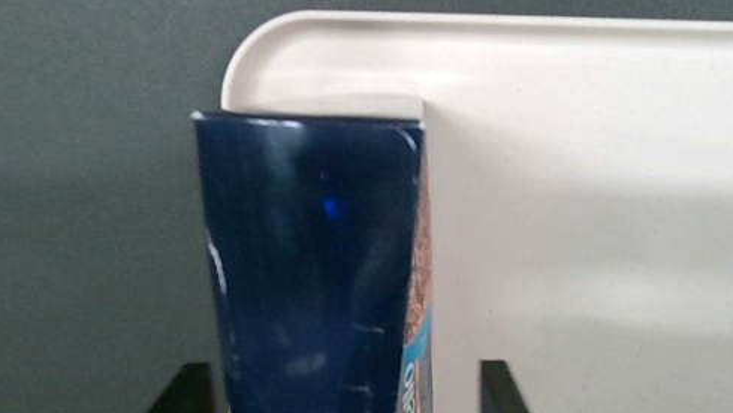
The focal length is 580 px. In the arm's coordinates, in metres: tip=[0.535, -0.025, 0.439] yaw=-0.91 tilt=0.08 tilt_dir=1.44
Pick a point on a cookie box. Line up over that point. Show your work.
Cookie box: at (311, 313)
Spot straight below the gripper: (339, 371)
Offset right in the picture ≈ 0.000 m
Offset up in the picture ≈ 0.031 m
Picture right, in the arm's axes = (cos(yaw), sin(yaw)) = (cos(-0.91), sin(-0.91)) = (0.614, -0.790)
Picture up, in the arm's axes = (-sin(yaw), cos(yaw)) = (0.790, 0.614)
Move = offset right · picture right + offset up · picture up = 0.000 · (0.614, -0.790) + 0.031 · (0.790, 0.614) = (0.024, 0.019) m
New position = tip + move = (0.535, -0.025) + (0.024, 0.019) = (0.559, -0.006) m
Distance to move = √(0.024² + 0.019²) = 0.031 m
Lined up to begin with (within 0.02 m)? 0.031 ≥ 0.02, so no
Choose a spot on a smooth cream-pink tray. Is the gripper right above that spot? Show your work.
Smooth cream-pink tray: at (618, 208)
Spot straight below the gripper: (339, 371)
Offset right in the picture ≈ 0.086 m
Offset up in the picture ≈ 0.042 m
Picture right, in the arm's axes = (cos(yaw), sin(yaw)) = (cos(-0.91), sin(-0.91)) = (0.614, -0.790)
Picture up, in the arm's axes = (-sin(yaw), cos(yaw)) = (0.790, 0.614)
Move = offset right · picture right + offset up · picture up = 0.086 · (0.614, -0.790) + 0.042 · (0.790, 0.614) = (0.086, -0.042) m
New position = tip + move = (0.535, -0.025) + (0.086, -0.042) = (0.621, -0.067) m
Distance to move = √(0.086² + (-0.042)²) = 0.096 m
Lined up (within 0.02 m)? 0.096 ≥ 0.02, so no
